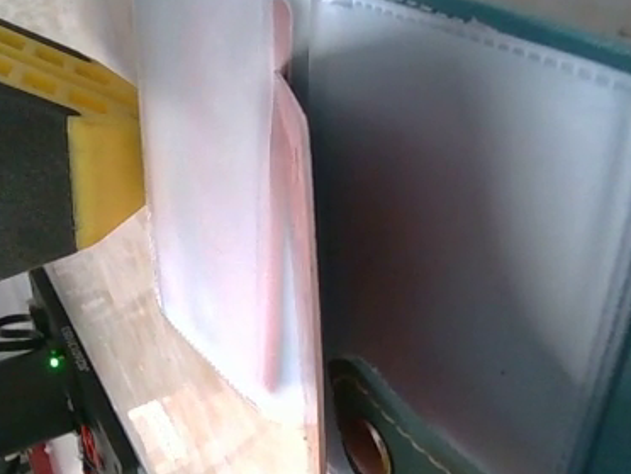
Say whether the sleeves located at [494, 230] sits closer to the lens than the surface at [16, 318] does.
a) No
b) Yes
b

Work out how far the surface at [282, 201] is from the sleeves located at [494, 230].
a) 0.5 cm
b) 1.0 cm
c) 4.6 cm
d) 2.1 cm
c

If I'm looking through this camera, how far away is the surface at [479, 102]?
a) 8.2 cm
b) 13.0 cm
a

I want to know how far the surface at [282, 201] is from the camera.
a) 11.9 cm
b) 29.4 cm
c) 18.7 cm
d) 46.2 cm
a

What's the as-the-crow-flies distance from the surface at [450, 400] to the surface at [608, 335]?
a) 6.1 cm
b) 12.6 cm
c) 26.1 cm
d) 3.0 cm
d

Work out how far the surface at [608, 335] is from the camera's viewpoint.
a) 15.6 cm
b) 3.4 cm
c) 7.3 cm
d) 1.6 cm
c

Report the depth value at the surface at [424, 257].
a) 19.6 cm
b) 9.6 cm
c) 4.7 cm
b

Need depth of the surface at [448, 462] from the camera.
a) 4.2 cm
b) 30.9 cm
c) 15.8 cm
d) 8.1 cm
d

